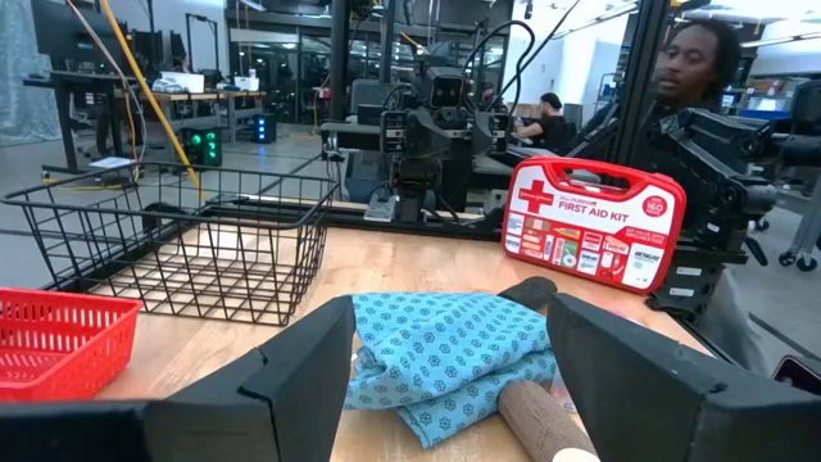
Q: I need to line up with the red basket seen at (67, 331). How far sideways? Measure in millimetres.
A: Left: 311 millimetres
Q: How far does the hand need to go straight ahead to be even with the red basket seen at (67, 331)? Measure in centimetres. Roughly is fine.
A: 21 centimetres
